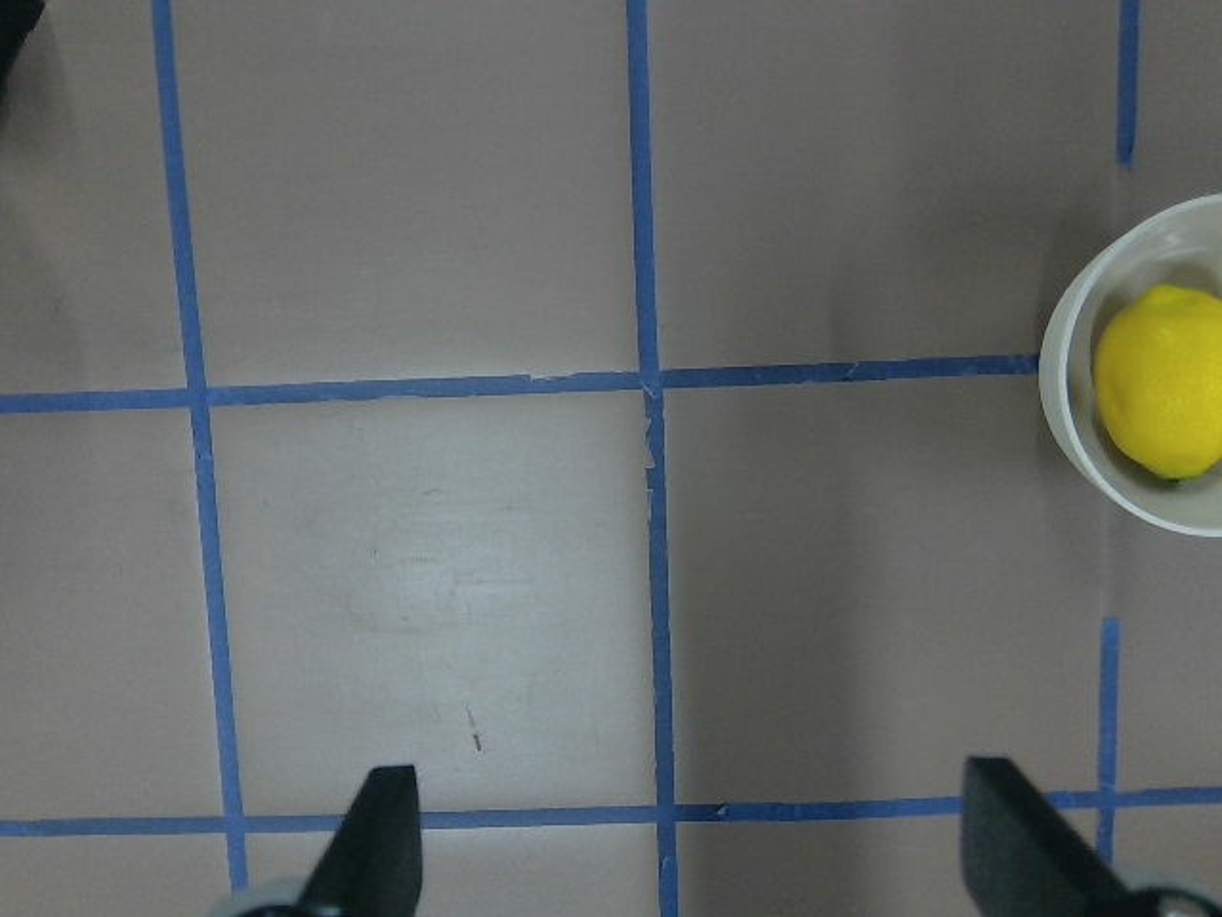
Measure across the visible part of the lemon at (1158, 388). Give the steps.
Actual size: about 8.9 cm
Edges: (1158, 285), (1158, 474)
Apparent size = 474 - 285 = 189 px
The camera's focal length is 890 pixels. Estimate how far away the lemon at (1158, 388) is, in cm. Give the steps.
Distance = focal length * actual size / apparent size = 890 * 8.9 / 189 = 41.9 cm
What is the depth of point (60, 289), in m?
0.463
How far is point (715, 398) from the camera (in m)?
0.463
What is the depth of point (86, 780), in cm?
49.3
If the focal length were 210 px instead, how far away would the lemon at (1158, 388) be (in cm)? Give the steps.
Distance = focal length * actual size / apparent size = 210 * 8.9 / 189 = 9.9 cm
